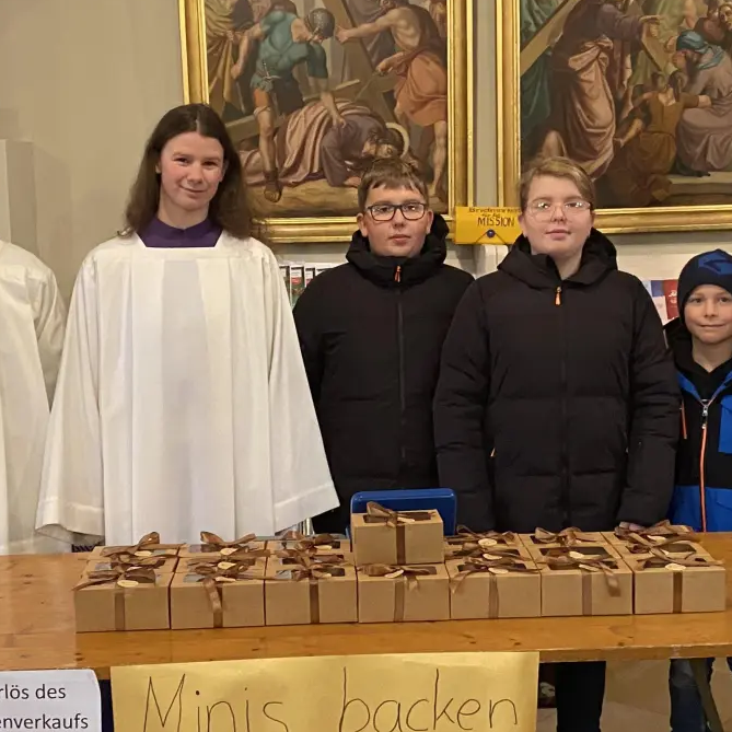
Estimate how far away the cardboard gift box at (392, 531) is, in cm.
242.0
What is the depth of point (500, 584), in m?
2.35
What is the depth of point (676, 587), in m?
2.37
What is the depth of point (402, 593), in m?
2.34
